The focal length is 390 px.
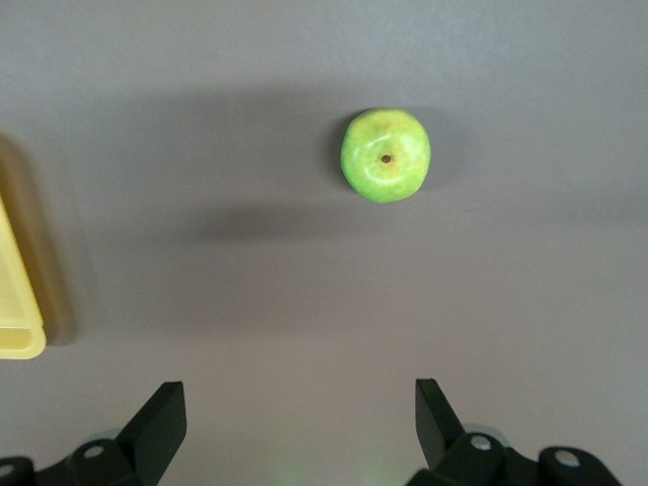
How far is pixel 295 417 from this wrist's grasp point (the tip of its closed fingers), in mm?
400

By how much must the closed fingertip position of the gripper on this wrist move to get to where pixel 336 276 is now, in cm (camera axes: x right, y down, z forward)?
(2.2, -2.4, 26.9)

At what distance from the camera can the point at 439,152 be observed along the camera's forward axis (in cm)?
37.2

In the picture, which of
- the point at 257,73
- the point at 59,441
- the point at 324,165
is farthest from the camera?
the point at 59,441

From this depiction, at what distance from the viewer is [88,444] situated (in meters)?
0.10

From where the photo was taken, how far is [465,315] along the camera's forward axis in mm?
445

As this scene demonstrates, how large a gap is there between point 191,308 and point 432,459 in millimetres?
384

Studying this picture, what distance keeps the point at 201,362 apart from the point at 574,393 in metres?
0.47

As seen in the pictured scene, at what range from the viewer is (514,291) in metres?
0.43

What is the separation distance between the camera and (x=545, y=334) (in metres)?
0.45

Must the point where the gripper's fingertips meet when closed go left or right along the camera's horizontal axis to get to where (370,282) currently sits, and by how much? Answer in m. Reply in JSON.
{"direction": "right", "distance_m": 0.059}

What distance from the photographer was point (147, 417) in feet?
0.40

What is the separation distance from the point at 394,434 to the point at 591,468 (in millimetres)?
483

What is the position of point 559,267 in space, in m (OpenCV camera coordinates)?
(0.249, 0.025, 0.415)

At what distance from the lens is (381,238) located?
1.349 ft

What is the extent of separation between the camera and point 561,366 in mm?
469

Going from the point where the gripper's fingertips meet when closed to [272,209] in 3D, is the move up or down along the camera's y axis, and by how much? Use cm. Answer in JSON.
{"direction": "up", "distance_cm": 9.6}

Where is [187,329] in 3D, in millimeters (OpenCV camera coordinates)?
(-167, 103, 471)

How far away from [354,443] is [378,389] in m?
0.10

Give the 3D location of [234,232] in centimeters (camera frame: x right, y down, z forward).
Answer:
(-9.8, -1.3, 41.6)

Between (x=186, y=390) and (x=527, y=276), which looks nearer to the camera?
(x=527, y=276)

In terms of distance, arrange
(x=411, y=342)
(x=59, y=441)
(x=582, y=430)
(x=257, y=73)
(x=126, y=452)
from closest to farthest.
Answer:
(x=126, y=452) < (x=257, y=73) < (x=411, y=342) < (x=582, y=430) < (x=59, y=441)

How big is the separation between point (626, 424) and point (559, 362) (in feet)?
0.47

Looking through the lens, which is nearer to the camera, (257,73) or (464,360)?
(257,73)

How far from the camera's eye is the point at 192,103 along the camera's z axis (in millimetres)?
364

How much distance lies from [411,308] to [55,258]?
407mm
